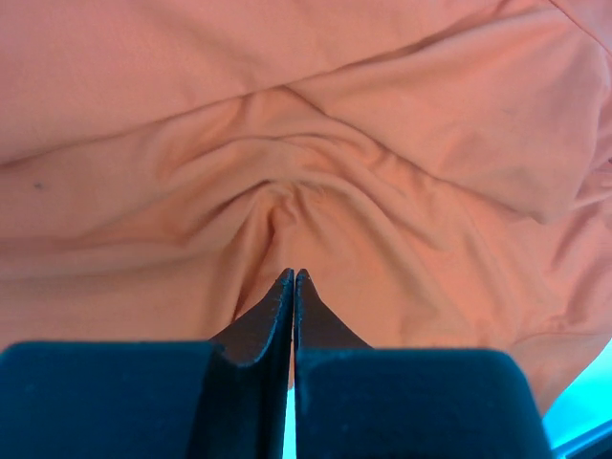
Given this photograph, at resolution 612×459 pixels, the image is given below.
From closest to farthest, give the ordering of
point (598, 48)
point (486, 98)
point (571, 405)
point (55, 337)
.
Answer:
1. point (571, 405)
2. point (55, 337)
3. point (486, 98)
4. point (598, 48)

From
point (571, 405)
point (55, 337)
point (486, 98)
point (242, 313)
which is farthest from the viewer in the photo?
point (486, 98)

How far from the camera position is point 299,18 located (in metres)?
0.18

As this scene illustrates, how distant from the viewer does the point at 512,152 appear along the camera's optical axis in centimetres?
25.4

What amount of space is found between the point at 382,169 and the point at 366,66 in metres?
0.06

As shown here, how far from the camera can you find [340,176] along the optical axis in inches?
8.43

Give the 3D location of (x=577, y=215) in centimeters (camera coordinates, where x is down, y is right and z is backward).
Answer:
(-1.4, 22.6, -31.5)

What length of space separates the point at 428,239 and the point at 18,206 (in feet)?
0.74

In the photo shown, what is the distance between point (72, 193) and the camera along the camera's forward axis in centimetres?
16.1

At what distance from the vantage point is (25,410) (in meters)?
0.03

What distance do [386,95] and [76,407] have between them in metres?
0.21

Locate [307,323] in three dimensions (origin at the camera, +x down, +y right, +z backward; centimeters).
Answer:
(2.3, -0.1, -9.5)

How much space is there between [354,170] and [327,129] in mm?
29

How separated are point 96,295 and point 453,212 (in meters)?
0.22

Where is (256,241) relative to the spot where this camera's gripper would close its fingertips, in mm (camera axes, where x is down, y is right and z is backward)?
(-20, -22, -54)

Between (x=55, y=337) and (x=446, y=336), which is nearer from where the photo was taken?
(x=55, y=337)

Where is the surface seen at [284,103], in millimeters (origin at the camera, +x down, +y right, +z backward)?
(-66, -14, -190)

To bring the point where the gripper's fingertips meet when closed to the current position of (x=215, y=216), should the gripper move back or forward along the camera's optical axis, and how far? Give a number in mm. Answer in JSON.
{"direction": "forward", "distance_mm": 43}

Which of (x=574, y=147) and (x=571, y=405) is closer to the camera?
(x=571, y=405)

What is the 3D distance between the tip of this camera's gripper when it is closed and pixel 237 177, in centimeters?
7.3

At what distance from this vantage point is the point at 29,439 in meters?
0.03

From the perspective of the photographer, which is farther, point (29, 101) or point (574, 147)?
point (574, 147)

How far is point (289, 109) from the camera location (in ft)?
0.63

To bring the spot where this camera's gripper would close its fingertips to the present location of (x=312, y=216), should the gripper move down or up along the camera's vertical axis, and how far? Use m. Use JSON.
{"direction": "up", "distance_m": 0.033}

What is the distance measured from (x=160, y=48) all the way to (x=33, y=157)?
70 mm

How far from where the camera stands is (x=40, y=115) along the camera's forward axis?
0.15 m

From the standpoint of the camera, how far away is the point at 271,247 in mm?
207
